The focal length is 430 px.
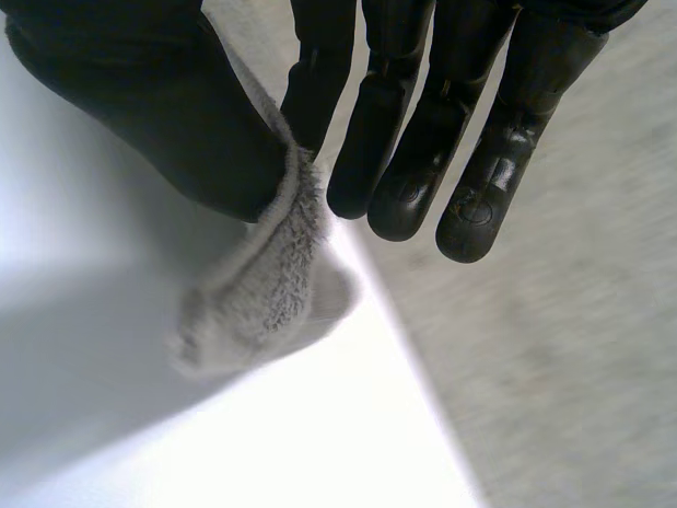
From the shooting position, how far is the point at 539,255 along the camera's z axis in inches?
22.23

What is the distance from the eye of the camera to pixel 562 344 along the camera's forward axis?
559 mm

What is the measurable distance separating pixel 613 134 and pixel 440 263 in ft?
0.870

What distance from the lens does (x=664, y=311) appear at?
0.514 metres

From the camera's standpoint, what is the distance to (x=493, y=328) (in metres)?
0.592

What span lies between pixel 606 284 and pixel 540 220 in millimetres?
110

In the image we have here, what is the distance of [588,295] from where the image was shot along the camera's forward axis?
1.785 ft

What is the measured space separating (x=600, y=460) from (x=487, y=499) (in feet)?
0.526

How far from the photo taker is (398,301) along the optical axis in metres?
0.643

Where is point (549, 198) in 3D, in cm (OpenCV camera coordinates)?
(27.2, -7.1, 55.6)

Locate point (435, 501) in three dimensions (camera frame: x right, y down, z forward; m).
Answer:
(0.112, 0.285, 0.496)

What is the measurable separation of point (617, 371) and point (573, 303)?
0.096 meters

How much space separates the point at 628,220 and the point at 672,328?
13.7cm

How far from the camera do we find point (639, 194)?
51.7cm

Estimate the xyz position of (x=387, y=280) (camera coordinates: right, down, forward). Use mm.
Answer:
(74, 40, 649)

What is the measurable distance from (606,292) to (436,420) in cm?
27.9

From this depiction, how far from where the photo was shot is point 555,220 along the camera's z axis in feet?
1.820

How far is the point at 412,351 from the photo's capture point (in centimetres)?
63.9
